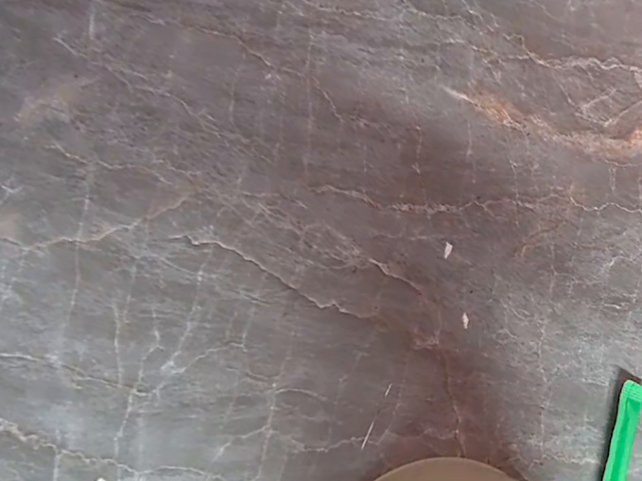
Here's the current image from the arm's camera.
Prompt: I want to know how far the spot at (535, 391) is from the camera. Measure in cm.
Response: 26.2

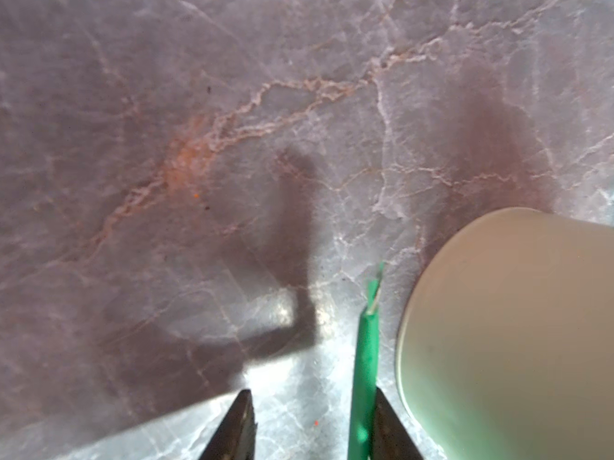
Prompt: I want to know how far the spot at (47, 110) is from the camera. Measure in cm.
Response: 7.2

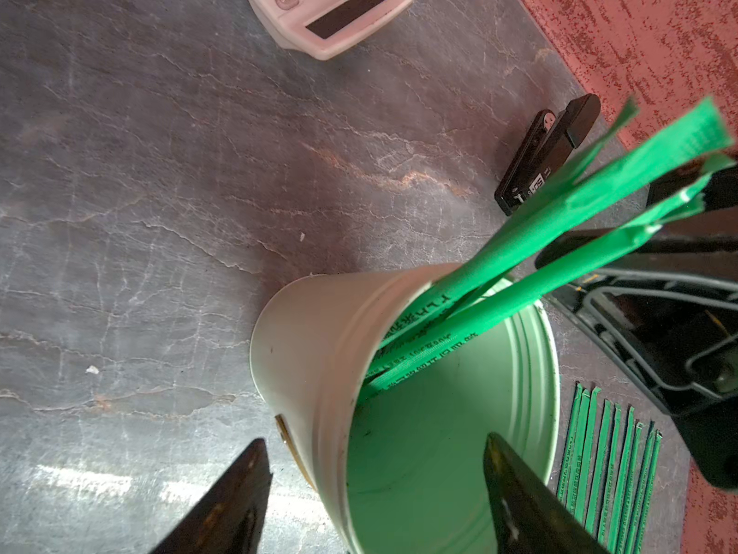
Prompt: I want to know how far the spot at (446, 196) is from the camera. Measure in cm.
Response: 30.9

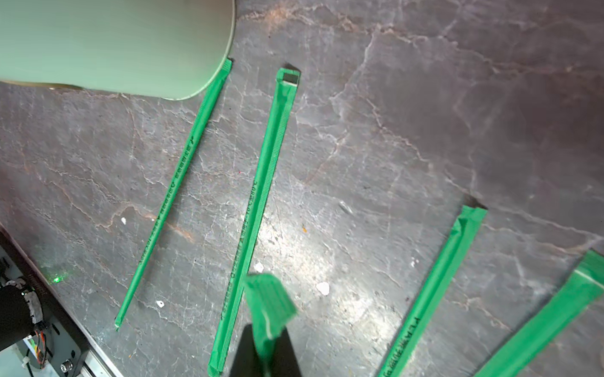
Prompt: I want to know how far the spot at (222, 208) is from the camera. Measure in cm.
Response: 21.4

